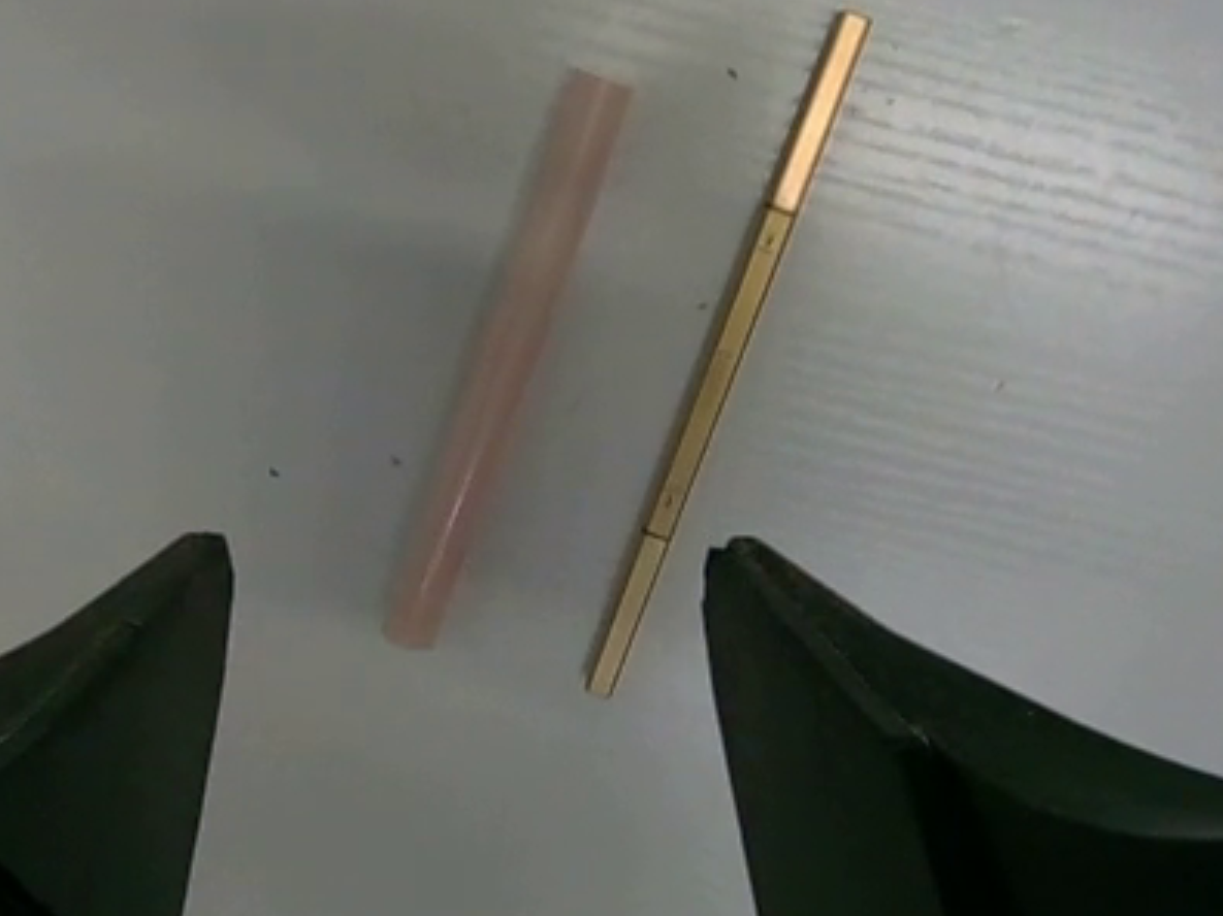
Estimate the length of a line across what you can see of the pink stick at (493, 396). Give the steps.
Actual span ~ 13.2 cm
Edge pixels: (411, 644), (600, 77)
Span in the image = sqrt((600 - 411)**2 + (644 - 77)**2) = 598 px
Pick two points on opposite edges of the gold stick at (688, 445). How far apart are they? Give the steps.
Actual span ~ 15.3 cm
Edge pixels: (593, 690), (855, 15)
Span in the image = sqrt((855 - 593)**2 + (690 - 15)**2) = 724 px
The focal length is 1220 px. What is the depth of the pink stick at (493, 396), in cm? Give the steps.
Depth = focal length * actual span / span in the image = 1220 * 13.2 / 598 = 26.9 cm
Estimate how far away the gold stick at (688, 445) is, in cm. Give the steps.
Depth = focal length * actual span / span in the image = 1220 * 15.3 / 724 = 25.8 cm
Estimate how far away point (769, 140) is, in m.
0.245
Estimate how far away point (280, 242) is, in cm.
26.6
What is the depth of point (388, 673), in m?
0.284
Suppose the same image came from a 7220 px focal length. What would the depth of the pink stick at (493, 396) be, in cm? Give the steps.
Depth = focal length * actual span / span in the image = 7220 * 13.2 / 598 = 159.4 cm
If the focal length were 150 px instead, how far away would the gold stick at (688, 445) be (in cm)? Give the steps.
Depth = focal length * actual span / span in the image = 150 * 15.3 / 724 = 3.2 cm
